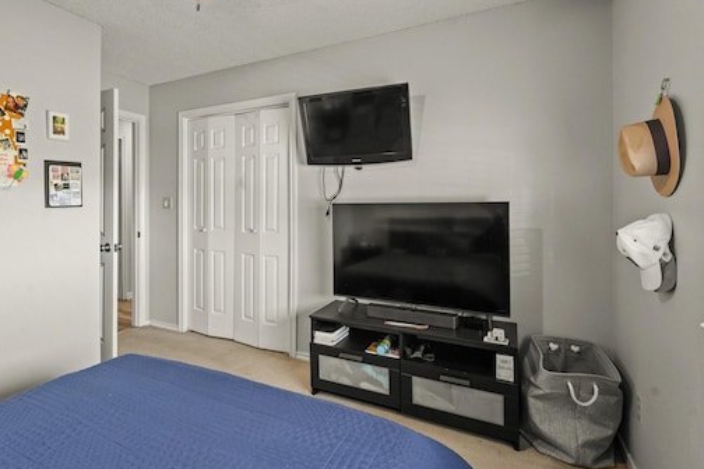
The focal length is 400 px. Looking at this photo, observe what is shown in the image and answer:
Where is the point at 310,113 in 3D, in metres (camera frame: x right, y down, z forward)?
(-0.33, -0.93, 2.96)

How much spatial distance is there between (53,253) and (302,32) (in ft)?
7.38

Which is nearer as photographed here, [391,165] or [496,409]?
[496,409]

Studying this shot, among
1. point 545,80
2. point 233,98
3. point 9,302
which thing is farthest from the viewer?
point 233,98

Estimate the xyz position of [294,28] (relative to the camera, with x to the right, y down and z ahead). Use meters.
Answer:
(-0.42, -1.48, 2.72)

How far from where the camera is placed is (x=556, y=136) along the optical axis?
8.25 ft

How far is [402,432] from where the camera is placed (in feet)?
4.30

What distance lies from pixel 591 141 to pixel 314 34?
196cm

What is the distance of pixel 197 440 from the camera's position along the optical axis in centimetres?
119

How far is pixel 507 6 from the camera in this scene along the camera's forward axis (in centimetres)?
255

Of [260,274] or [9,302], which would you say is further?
[260,274]

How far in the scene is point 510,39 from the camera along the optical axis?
2567mm

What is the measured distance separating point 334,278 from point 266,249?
83 cm

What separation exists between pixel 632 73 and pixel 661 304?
1.13 metres

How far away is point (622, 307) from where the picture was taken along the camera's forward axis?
229 centimetres

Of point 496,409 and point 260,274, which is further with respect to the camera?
point 260,274

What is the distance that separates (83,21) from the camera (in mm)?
2420

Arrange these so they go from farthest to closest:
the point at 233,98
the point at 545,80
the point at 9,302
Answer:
the point at 233,98 > the point at 545,80 > the point at 9,302

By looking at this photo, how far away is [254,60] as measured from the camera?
10.9 ft

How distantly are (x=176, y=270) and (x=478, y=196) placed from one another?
2.96m

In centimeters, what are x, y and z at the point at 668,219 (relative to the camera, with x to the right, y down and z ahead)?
(119, -6, 163)

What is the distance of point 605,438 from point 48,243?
3.23m

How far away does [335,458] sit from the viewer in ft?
3.77
